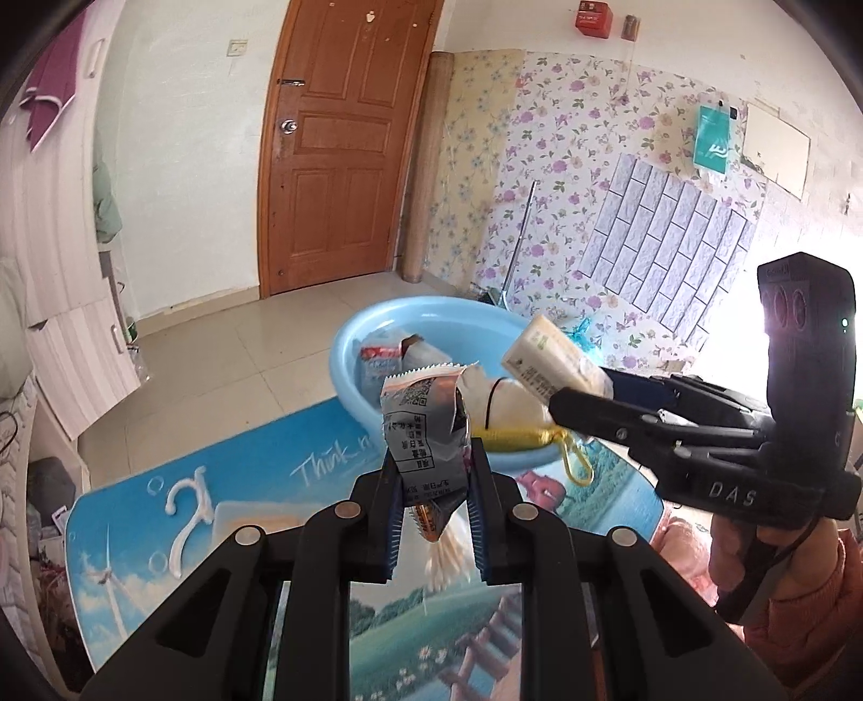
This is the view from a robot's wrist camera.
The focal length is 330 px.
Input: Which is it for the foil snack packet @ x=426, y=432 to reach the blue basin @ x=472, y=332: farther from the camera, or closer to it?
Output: farther
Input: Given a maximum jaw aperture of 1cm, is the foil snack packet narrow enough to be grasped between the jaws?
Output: no
